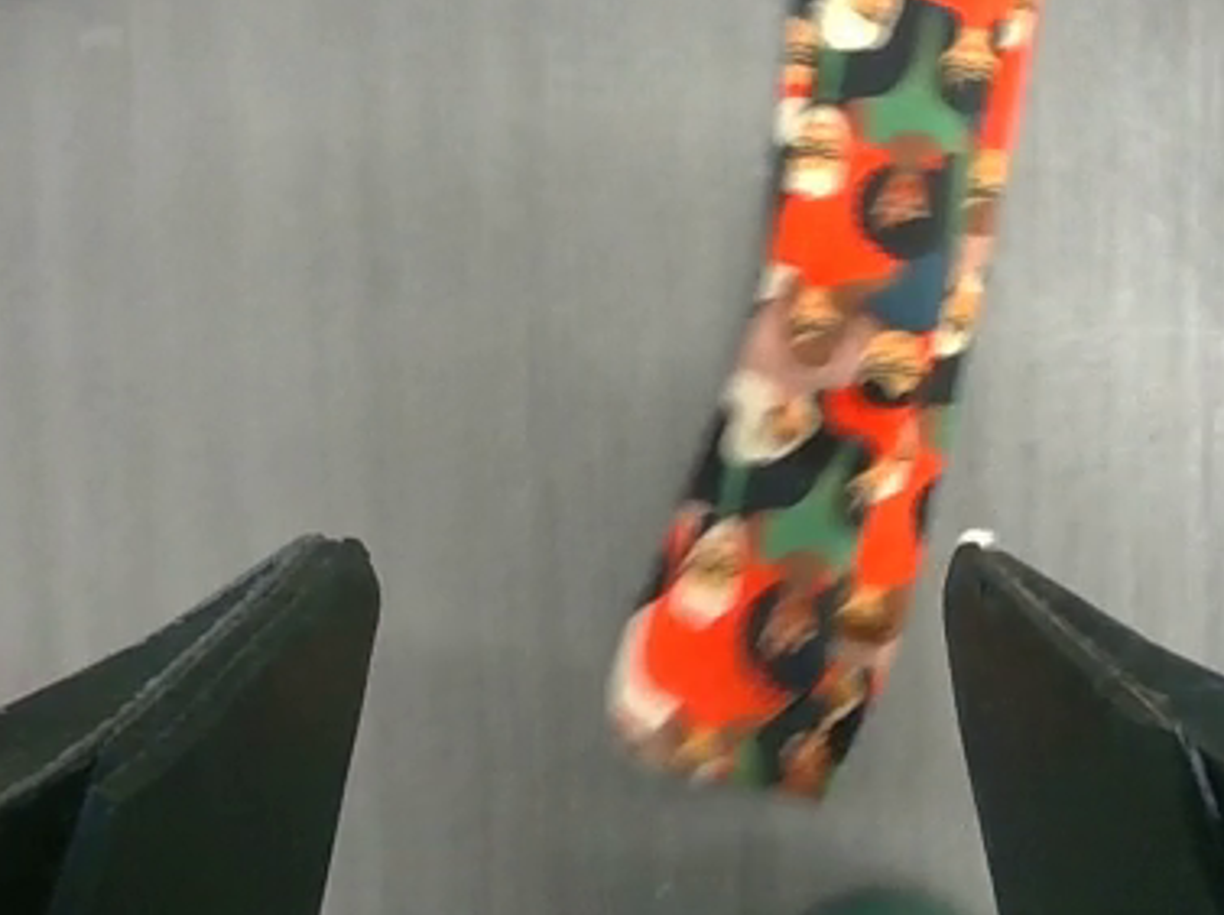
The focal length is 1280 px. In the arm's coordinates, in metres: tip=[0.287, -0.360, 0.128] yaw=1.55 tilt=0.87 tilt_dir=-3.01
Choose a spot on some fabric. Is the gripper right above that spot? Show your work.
Fabric: at (758, 650)
Going straight down, the gripper lands at: (736, 512)
Gap right in the picture ≈ 0.004 m
Gap up in the picture ≈ -0.023 m
Picture right, in the arm's axes = (cos(yaw), sin(yaw)) = (cos(1.55), sin(1.55)) = (0.021, 1.000)
Picture up, in the arm's axes = (-sin(yaw), cos(yaw)) = (-1.000, 0.021)
Move = gap right × picture right + gap up × picture up = 0.004 × (0.021, 1.000) + (-0.023) × (-1.000, 0.021) = (0.023, 0.004) m
Target = tip + move = (0.287, -0.360) + (0.023, 0.004) = (0.310, -0.356) m
Distance to move = √(0.023² + 0.004²) = 0.023 m
Lined up (within 0.02 m)? 0.023 ≥ 0.02, so no
